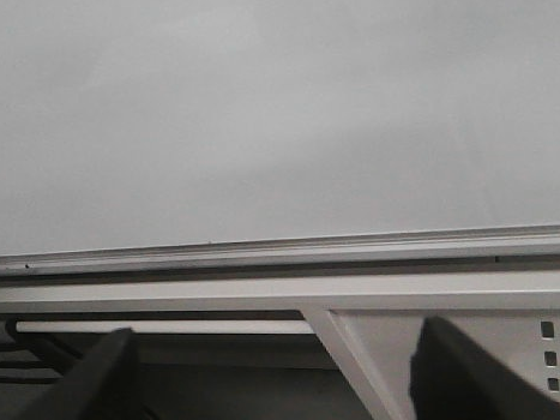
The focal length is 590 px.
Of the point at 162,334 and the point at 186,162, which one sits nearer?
the point at 186,162

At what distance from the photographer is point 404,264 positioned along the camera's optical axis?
1.158 feet

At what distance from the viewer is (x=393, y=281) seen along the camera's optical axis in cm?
36.0

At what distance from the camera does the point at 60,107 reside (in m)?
0.285

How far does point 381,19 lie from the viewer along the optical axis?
0.215 m

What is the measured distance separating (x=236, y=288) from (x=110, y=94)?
6.93 inches

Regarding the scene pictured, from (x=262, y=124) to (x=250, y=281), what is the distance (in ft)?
0.526

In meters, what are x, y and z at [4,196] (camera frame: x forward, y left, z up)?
(0.358, 0.167, 0.008)

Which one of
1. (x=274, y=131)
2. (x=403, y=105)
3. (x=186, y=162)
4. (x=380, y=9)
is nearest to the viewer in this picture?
(x=380, y=9)

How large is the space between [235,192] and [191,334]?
21.3 cm

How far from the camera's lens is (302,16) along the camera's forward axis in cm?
22.0

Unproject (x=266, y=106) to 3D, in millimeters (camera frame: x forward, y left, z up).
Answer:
(259, 6, 46)

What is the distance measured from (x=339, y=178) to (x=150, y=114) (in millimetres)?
96

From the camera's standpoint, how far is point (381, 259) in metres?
0.330

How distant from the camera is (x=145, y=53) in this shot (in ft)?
0.816

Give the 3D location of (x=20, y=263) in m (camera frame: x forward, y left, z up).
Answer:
(0.424, 0.186, -0.038)

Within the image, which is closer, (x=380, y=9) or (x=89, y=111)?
(x=380, y=9)

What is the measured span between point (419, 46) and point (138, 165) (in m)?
0.159

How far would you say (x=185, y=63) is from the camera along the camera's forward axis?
249 mm

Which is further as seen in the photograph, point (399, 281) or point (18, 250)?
point (18, 250)

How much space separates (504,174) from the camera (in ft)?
0.864

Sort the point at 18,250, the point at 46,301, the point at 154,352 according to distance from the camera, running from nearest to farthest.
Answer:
the point at 18,250
the point at 46,301
the point at 154,352

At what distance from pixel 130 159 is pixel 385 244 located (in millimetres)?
143
